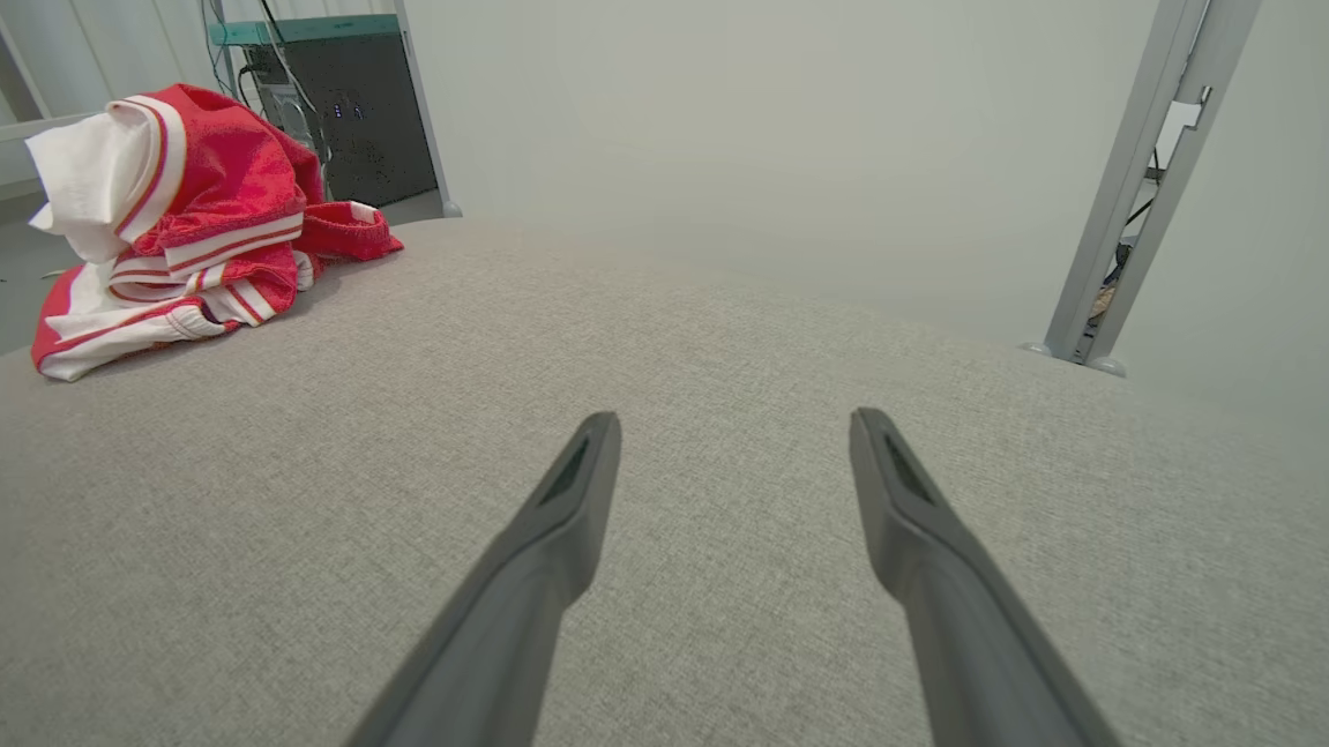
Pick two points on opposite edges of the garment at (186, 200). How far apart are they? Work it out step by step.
Physical span ~ 14.0 cm
Edges: (155, 93), (225, 331)
Apparent span = sqrt((225 - 155)**2 + (331 - 93)**2) = 248 px
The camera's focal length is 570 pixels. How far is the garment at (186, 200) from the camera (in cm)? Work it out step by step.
Distance = focal length * physical span / apparent span = 570 * 14.0 / 248 = 32.2 cm
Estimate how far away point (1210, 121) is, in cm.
47.3
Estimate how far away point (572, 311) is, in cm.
36.9
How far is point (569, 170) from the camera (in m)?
0.85
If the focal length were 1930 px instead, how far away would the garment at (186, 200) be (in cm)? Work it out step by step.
Distance = focal length * physical span / apparent span = 1930 * 14.0 / 248 = 109.0 cm
